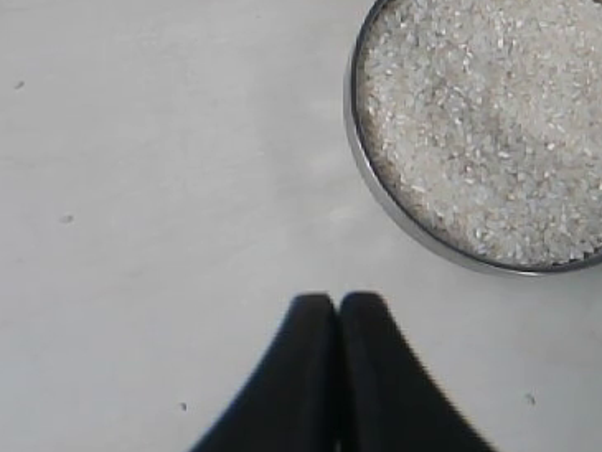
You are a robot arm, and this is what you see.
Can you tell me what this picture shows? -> It shows a round metal dish of white, rice-like grains on a pale, slightly marked surface, with the dark fingers of a gripper at the bottom edge.
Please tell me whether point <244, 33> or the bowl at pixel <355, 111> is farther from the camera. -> point <244, 33>
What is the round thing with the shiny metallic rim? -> It looks like a metal bowl or dish filled with white grains that look like rice.
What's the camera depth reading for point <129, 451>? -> 12.9 in
